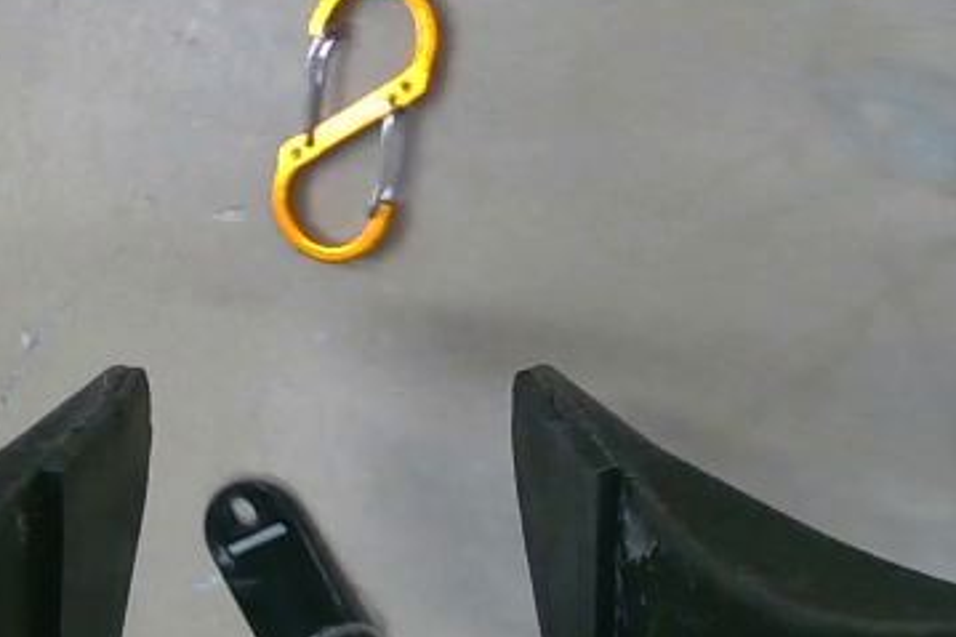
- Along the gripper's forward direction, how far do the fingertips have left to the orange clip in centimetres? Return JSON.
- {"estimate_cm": 5.5}
